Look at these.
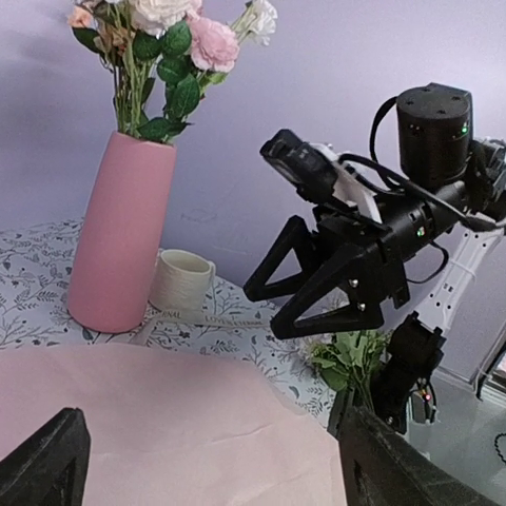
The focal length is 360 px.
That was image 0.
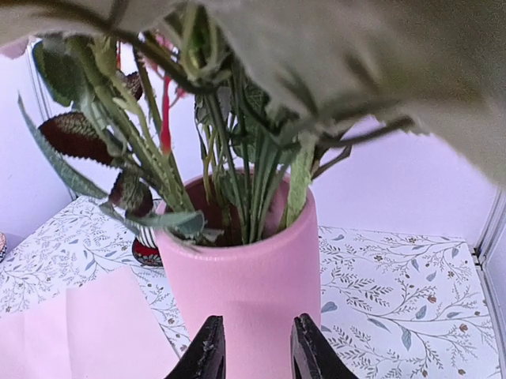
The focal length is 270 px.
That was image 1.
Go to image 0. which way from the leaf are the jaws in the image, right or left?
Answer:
right
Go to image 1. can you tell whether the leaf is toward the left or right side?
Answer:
left
